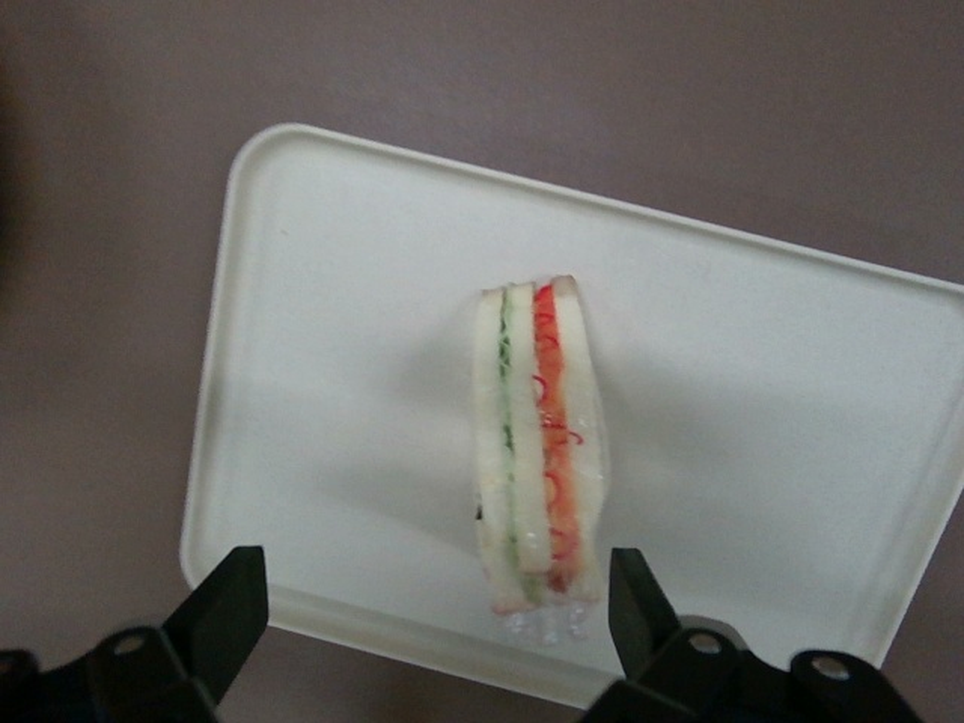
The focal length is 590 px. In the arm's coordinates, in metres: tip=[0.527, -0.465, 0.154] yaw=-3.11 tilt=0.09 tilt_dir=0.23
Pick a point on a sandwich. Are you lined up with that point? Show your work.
Sandwich: pixel (535, 437)
Spot straight below the gripper: (469, 472)
Gap right in the image ≈ 0.025 m
Gap up in the image ≈ 0.012 m
Image right, in the arm's axes = (cos(yaw), sin(yaw)) = (cos(-3.11), sin(-3.11)) = (-1.000, -0.032)
Image up, in the arm's axes = (-sin(yaw), cos(yaw)) = (0.032, -1.000)
Move = gap right · image right + gap up · image up = 0.025 · (-1.000, -0.032) + 0.012 · (0.032, -1.000) = (-0.025, -0.013) m
Goal = tip + move = (0.527, -0.465) + (-0.025, -0.013) = (0.502, -0.478) m
Distance to move = √((-0.025)² + (-0.013)²) = 0.028 m
Lined up (within 0.02 m)? 0.028 ≥ 0.02, so no
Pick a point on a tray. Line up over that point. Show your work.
Tray: pixel (332, 377)
Spot straight below the gripper: (469, 472)
Gap right in the image ≈ -0.080 m
Gap up in the image ≈ 0.022 m
Image right, in the arm's axes = (cos(yaw), sin(yaw)) = (cos(-3.11), sin(-3.11)) = (-1.000, -0.032)
Image up, in the arm's axes = (-sin(yaw), cos(yaw)) = (0.032, -1.000)
Move = gap right · image right + gap up · image up = -0.080 · (-1.000, -0.032) + 0.022 · (0.032, -1.000) = (0.081, -0.019) m
Goal = tip + move = (0.527, -0.465) + (0.081, -0.019) = (0.608, -0.484) m
Distance to move = √(0.081² + (-0.019)²) = 0.083 m
Lined up to begin with (within 0.02 m)? 0.083 ≥ 0.02, so no
